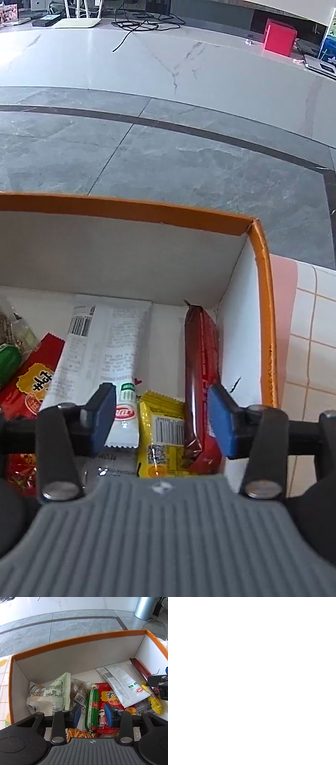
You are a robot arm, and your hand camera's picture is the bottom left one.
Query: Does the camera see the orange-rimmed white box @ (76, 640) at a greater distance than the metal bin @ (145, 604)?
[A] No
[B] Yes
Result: [A] No
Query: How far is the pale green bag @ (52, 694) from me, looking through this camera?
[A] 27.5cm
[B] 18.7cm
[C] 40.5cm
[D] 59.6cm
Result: [B] 18.7cm
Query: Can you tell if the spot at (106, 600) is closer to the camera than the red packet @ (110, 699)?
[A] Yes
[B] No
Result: [B] No
